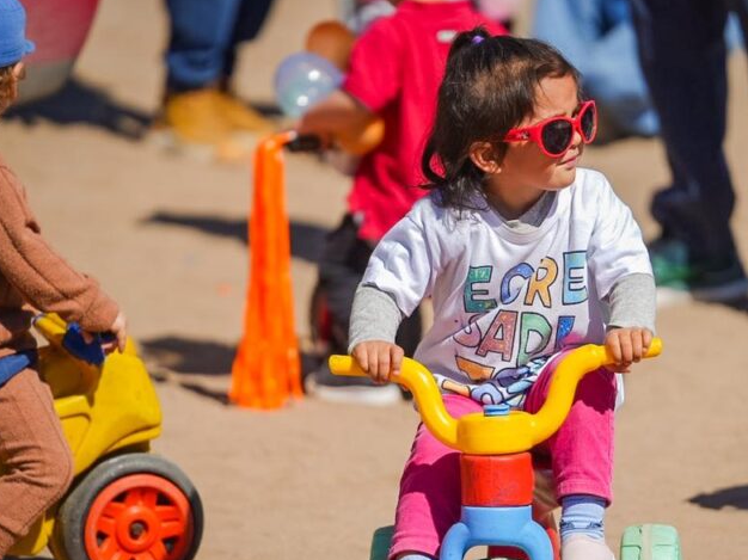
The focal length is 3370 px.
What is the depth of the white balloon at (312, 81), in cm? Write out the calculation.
Endpoints: (277, 106), (334, 64)
Real span ≈ 23.8 cm
Apparent span = √((334 − 277)² + (106 − 64)²) = 71 px
Distance = focal length × real span / apparent span = 3370 × 23.8 / 71 = 1129.7 cm
